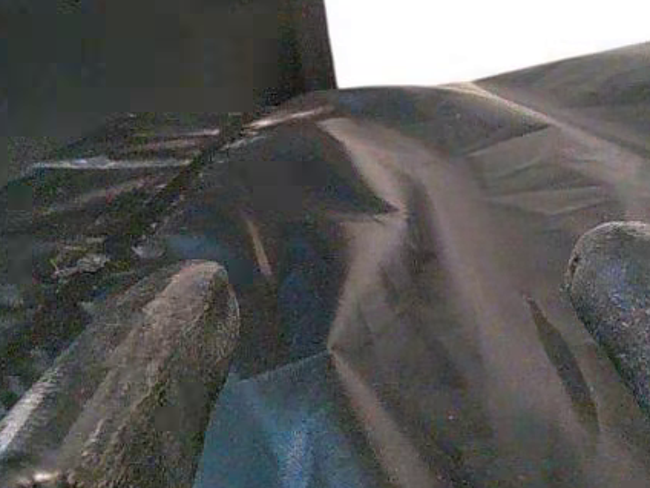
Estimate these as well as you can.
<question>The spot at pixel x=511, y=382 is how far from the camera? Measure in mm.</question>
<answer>Close to 156 mm.</answer>
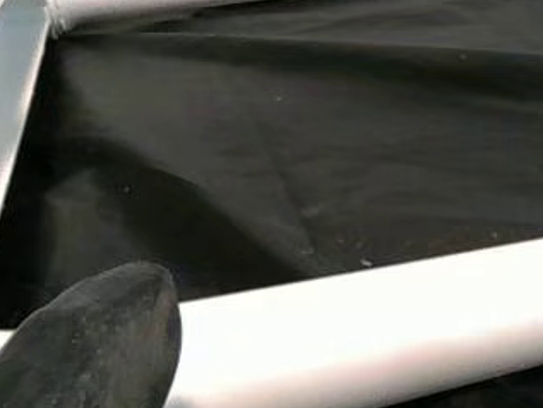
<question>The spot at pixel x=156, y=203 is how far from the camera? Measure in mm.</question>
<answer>Close to 302 mm.</answer>
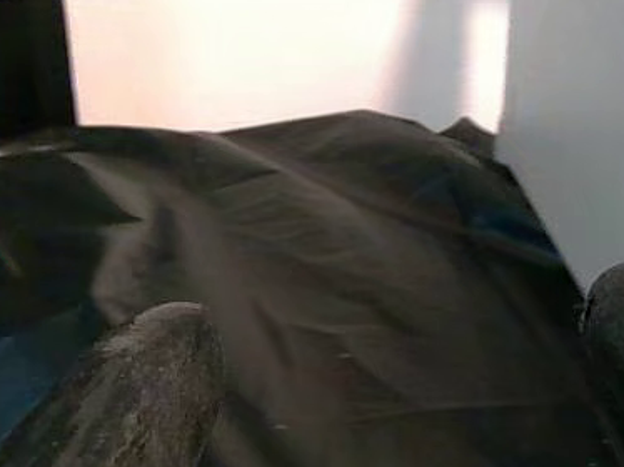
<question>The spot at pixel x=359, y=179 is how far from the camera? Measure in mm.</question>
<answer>Close to 474 mm.</answer>
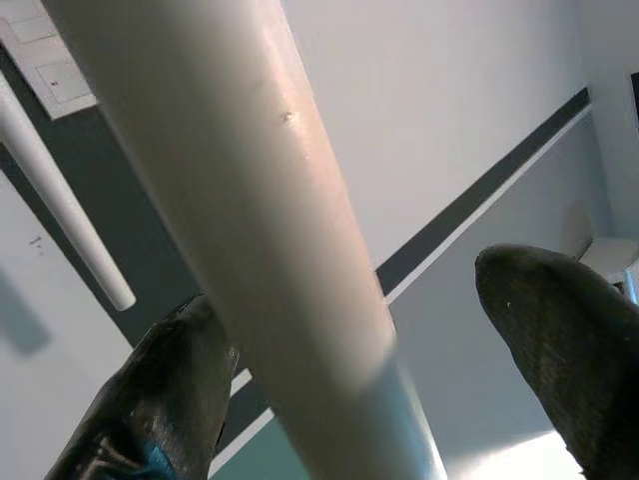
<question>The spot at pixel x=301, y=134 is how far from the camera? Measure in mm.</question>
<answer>Close to 65 mm.</answer>
